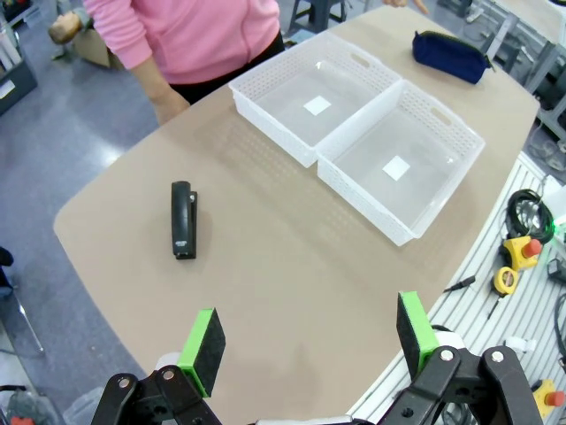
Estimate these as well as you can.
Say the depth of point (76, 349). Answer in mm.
About 1188 mm
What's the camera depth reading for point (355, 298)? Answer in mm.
About 483 mm
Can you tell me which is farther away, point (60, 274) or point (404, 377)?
Point (60, 274)
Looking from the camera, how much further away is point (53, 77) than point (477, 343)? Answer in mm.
About 1364 mm
